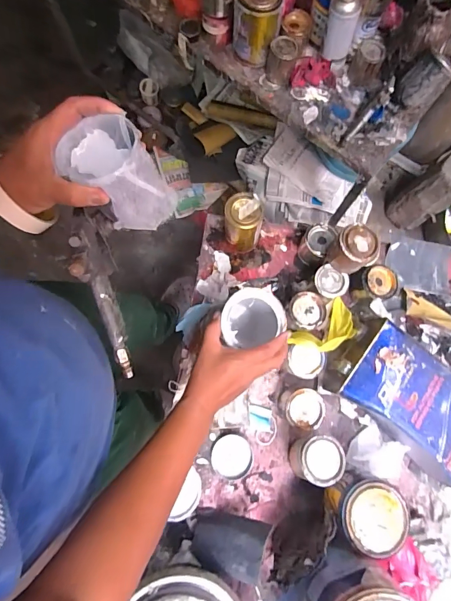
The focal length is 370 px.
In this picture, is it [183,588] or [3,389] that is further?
[183,588]

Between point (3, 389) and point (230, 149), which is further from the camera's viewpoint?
point (230, 149)

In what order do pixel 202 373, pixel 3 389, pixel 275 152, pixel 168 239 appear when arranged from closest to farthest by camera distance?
pixel 3 389 → pixel 202 373 → pixel 275 152 → pixel 168 239

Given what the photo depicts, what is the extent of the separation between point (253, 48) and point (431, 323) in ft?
2.394

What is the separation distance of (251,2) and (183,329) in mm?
700

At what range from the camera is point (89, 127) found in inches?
14.07

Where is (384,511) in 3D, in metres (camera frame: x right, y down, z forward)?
(0.247, 0.321, 0.585)

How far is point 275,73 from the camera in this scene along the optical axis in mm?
814

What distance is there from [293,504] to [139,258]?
977mm

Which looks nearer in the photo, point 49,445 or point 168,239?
point 49,445

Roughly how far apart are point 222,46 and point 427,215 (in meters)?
0.984

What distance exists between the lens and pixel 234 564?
0.629 m

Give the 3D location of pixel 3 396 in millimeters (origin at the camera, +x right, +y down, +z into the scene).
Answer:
(-175, 74, 312)

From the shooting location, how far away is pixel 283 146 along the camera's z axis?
127.0 centimetres

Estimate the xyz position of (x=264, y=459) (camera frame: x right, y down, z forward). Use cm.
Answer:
(7.6, 29.7, 72.8)

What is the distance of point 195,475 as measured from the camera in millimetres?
720

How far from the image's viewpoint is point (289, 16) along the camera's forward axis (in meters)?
0.802

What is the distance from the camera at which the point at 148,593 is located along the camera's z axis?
0.581m

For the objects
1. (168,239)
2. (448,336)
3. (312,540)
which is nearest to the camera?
(312,540)

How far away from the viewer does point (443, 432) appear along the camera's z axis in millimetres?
613

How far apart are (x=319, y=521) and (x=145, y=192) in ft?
2.123

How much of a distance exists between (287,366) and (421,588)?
431mm

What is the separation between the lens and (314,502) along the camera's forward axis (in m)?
0.701
